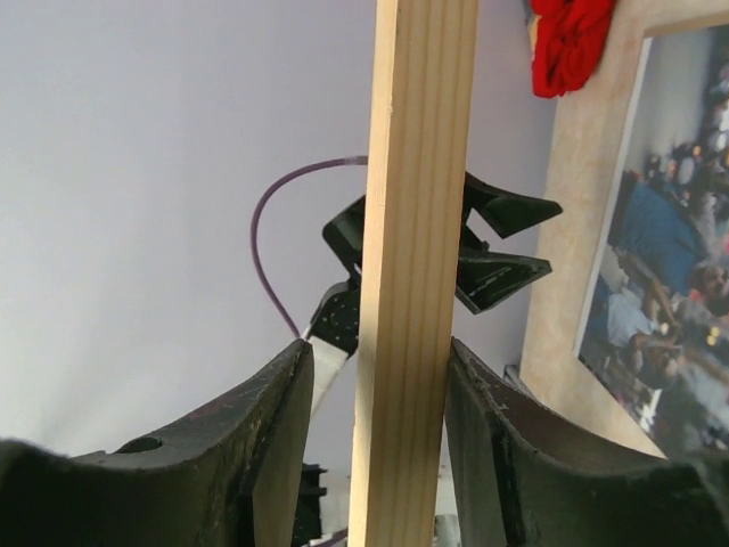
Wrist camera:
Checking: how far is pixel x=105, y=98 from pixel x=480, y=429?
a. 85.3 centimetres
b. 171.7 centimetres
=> a
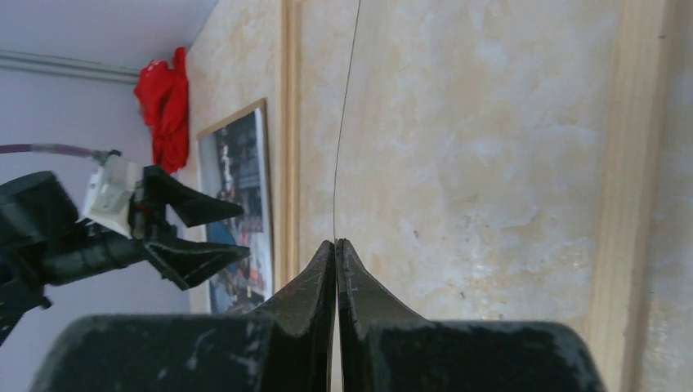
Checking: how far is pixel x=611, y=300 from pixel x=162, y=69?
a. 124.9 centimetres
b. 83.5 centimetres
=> b
